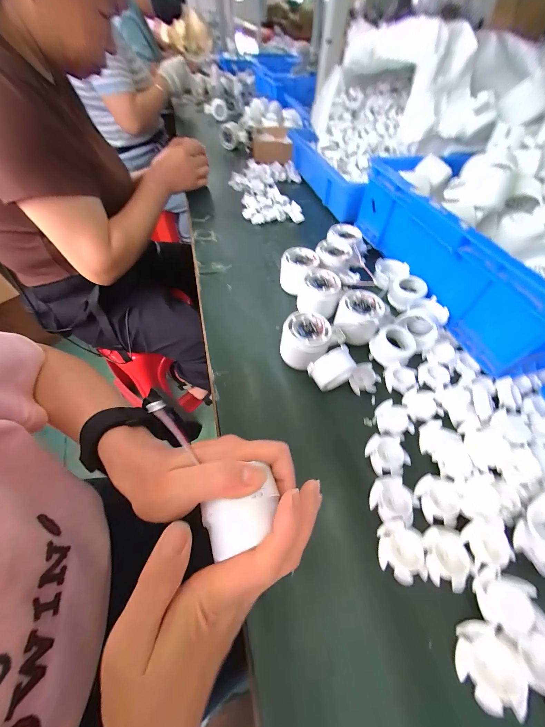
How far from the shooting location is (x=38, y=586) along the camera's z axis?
6.98 inches

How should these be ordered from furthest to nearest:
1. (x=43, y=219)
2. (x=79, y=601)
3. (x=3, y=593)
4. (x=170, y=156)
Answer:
(x=170, y=156) → (x=43, y=219) → (x=79, y=601) → (x=3, y=593)

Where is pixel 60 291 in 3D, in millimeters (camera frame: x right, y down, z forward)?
(-457, -155, 564)

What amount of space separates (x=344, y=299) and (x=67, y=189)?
456mm

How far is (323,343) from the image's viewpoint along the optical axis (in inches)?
11.66

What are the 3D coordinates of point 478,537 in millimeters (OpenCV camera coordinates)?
(175, 148, 218)

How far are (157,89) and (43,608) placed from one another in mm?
1415

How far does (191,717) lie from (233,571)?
86 millimetres

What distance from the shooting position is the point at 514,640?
18.6 centimetres

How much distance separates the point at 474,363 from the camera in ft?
1.10

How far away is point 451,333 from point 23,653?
0.51 meters

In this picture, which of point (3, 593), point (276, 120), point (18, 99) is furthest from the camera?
point (276, 120)

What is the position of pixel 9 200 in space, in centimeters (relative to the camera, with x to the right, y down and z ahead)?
(-40.2, -24.9, 40.0)

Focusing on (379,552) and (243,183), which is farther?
(243,183)

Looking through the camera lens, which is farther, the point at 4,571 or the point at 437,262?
the point at 437,262

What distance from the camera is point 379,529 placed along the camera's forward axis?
233mm

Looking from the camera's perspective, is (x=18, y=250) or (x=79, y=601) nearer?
(x=79, y=601)

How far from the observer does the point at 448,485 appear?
25.0cm

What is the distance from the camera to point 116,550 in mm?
282

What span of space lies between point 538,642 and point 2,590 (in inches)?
14.33

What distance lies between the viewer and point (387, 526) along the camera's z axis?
230 millimetres

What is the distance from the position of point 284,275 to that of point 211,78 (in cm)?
138.0

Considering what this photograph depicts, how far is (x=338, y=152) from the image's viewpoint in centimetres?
60.5
